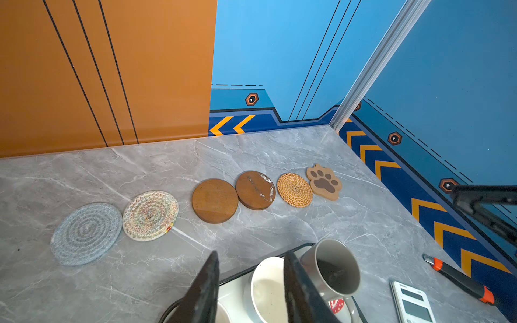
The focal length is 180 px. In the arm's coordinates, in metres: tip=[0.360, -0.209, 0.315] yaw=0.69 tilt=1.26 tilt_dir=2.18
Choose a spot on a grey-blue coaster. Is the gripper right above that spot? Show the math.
Grey-blue coaster: at (87, 232)
Spot straight below the gripper: below the picture
Gap right in the picture: about -0.238 m
Gap up in the picture: about 0.120 m
Picture right, in the arm's axes = (cos(yaw), sin(yaw)) = (cos(0.69), sin(0.69)) = (0.771, 0.637)
Picture up, in the arm's axes = (-sin(yaw), cos(yaw)) = (-0.637, 0.771)
Move = gap right * picture right + gap up * picture up = -0.238 * (0.771, 0.637) + 0.120 * (-0.637, 0.771) = (-0.260, -0.059) m
Goal = tip + move = (0.360, -0.209) + (-0.260, -0.059) = (0.100, -0.268) m
Length of the move = sqrt((-0.260)^2 + (-0.059)^2) = 0.267 m
Lined up (within 0.02 m)? 0.267 >= 0.02, so no
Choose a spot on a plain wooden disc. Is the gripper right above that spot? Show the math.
Plain wooden disc: at (214, 196)
Spot straight below the gripper: below the picture
Gap right in the picture: about -0.017 m
Gap up in the picture: about 0.218 m
Picture right, in the arm's axes = (cos(yaw), sin(yaw)) = (cos(0.69), sin(0.69)) = (0.771, 0.637)
Picture up, in the arm's axes = (-sin(yaw), cos(yaw)) = (-0.637, 0.771)
Move = gap right * picture right + gap up * picture up = -0.017 * (0.771, 0.637) + 0.218 * (-0.637, 0.771) = (-0.152, 0.157) m
Goal = tip + move = (0.360, -0.209) + (-0.152, 0.157) = (0.208, -0.052) m
Length of the move = sqrt((-0.152)^2 + 0.157^2) = 0.219 m
Lined up (within 0.02 m)? 0.219 >= 0.02, so no
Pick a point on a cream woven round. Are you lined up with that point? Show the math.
Cream woven round: at (293, 187)
Spot straight below the gripper: below the picture
Gap right in the picture: about 0.202 m
Gap up in the picture: about 0.282 m
Picture right, in the arm's axes = (cos(yaw), sin(yaw)) = (cos(0.69), sin(0.69)) = (0.771, 0.637)
Picture up, in the arm's axes = (-sin(yaw), cos(yaw)) = (-0.637, 0.771)
Move = gap right * picture right + gap up * picture up = 0.202 * (0.771, 0.637) + 0.282 * (-0.637, 0.771) = (-0.024, 0.346) m
Goal = tip + move = (0.360, -0.209) + (-0.024, 0.346) = (0.336, 0.137) m
Length of the move = sqrt((-0.024)^2 + 0.346^2) = 0.347 m
Lined up (within 0.02 m)? 0.347 >= 0.02, so no
